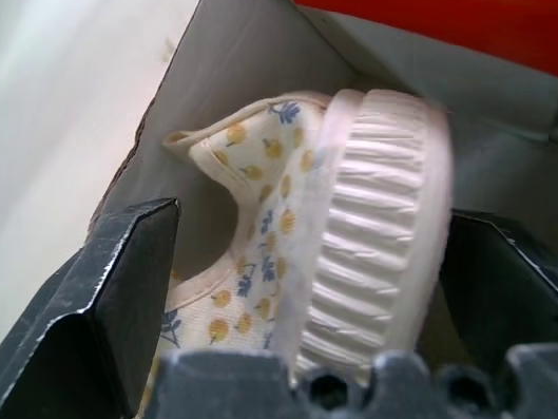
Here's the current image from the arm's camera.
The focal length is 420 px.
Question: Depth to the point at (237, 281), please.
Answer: around 111 mm

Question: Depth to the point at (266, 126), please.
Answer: around 102 mm

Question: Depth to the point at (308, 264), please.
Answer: around 70 mm

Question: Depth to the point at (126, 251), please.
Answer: around 69 mm

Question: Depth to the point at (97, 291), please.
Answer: around 60 mm

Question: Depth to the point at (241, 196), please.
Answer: around 113 mm

